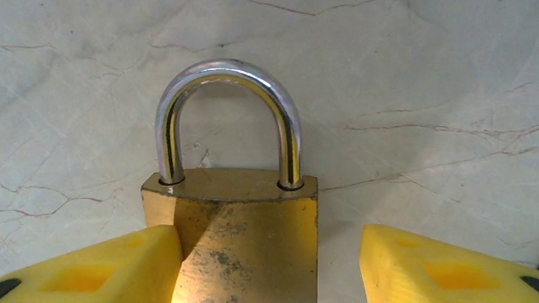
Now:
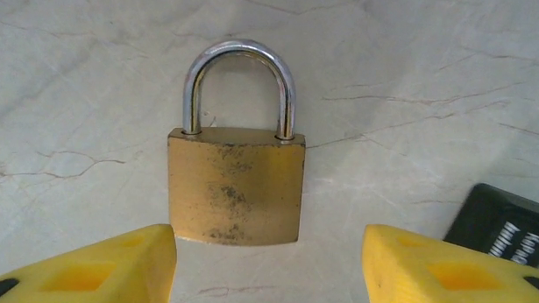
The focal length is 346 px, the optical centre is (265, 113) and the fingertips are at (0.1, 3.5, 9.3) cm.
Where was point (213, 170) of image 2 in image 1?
[197, 232]
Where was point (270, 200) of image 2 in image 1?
[274, 267]
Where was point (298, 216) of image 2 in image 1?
[314, 283]
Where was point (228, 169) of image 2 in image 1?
[216, 231]
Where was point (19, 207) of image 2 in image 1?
out of view
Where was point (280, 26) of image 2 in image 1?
[288, 33]
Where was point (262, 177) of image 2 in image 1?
[261, 240]
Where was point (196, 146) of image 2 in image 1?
[174, 203]
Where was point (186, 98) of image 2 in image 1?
[159, 140]
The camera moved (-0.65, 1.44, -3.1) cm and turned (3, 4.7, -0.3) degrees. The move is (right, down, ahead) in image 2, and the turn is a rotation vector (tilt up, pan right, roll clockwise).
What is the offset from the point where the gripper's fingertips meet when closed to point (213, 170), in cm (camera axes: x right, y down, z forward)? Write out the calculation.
Match in image 1: (197, 232)
Lens distortion: small
With the camera's turn undone = (197, 232) rotated by (-3, -4.7, 0.3) degrees = (165, 255)
Disparity in y = 255 - 170 = 85 px
Pixels from centre = 255 - 113 = 142 px
Depth = (focal length * move down - pixels from centre * move ahead) / disparity = (346 * 1.44 - 142 * (-3.1)) / 85 = (498.24 - (-440.2)) / 85 = 938.44 / 85 = 11.0 cm
Right of the camera = (x - centre x) * depth / focal length = (213 - 265) * 11.0 / 346 = -1.7 cm
Down from the camera = (y - centre y) * depth / focal length = (170 - 113) * 11.0 / 346 = 1.8 cm
From the fingertips = (right, down, depth) - fingertips = (-1.7, 1.8, 11.0) - (0.1, 3.5, 9.3) = (-1.8, -1.7, 1.7) cm
Is that point where the fingertips would close? no
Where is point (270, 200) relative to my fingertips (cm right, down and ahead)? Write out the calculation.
Match in image 1: (274, 267)
Lens distortion: small
With the camera's turn undone = (274, 267) rotated by (-3, -4.7, 0.3) degrees = (245, 289)
Disparity in y = 289 - 200 = 89 px
Pixels from centre = 289 - 113 = 176 px
Depth = (focal length * move down - pixels from centre * move ahead) / disparity = (346 * 1.44 - 176 * (-3.1)) / 89 = (498.24 - (-545.6)) / 89 = 1043.84 / 89 = 11.7 cm
Right of the camera = (x - centre x) * depth / focal length = (270 - 265) * 11.7 / 346 = 0.2 cm
Down from the camera = (y - centre y) * depth / focal length = (200 - 113) * 11.7 / 346 = 2.9 cm
From the fingertips = (right, down, depth) - fingertips = (0.2, 2.9, 11.7) - (0.1, 3.5, 9.3) = (0.1, -0.6, 2.4) cm
Is that point where the fingertips would close? no
